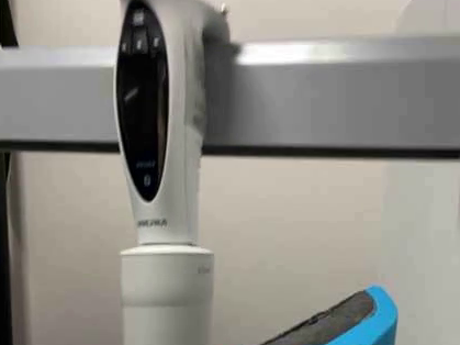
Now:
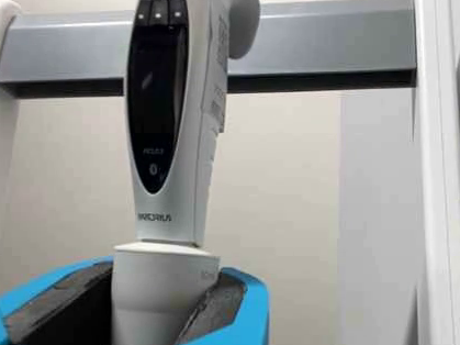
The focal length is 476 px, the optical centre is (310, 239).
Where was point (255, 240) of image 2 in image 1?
[298, 226]
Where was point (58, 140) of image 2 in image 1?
hidden
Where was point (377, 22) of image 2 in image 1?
[419, 75]
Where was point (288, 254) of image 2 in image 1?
[332, 243]
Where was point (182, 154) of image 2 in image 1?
moved
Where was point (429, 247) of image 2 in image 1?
out of view
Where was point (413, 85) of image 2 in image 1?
out of view
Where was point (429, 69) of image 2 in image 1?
out of view
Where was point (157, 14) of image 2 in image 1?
moved
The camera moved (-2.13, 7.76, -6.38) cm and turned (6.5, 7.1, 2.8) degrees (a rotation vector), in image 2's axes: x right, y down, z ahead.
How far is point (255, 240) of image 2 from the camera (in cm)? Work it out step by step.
Match in image 1: (298, 226)
Lens distortion: small
With the camera's turn undone = (298, 226) rotated by (-6.5, -7.1, -2.8) degrees = (239, 282)
Shift in y = 282 - 240 = 42 px
Pixels from centre = 282 - 239 = 43 px
Depth = (focal length · move down - pixels from centre · move ahead) / shift = (476 · 7.76 - 43 · (-6.38)) / 42 = (3693.76 - (-274.34)) / 42 = 3968.1 / 42 = 94.5 cm
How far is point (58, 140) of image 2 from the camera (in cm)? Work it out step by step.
Match in image 1: hidden, so can't triangulate
Depth by eye ≈ 88.6 cm
